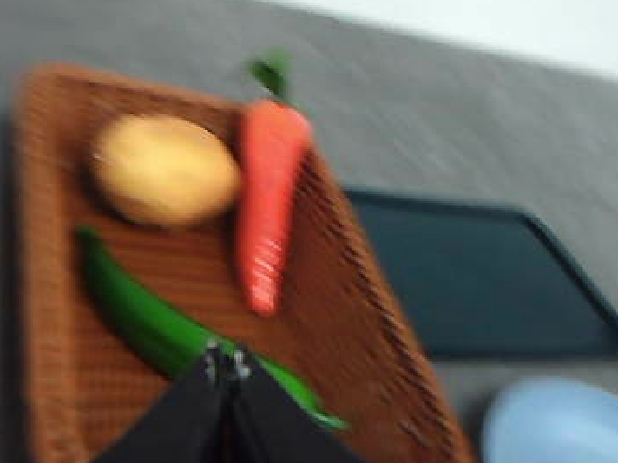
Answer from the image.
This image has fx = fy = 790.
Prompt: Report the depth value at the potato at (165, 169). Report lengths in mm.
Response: about 419 mm

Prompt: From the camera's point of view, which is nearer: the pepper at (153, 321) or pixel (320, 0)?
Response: the pepper at (153, 321)

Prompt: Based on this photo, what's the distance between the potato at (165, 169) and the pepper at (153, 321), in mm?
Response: about 91 mm

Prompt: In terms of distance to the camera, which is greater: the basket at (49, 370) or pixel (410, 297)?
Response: pixel (410, 297)

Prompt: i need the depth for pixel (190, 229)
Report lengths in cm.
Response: about 47.0 cm

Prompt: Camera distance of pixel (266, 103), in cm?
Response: about 49.4 cm

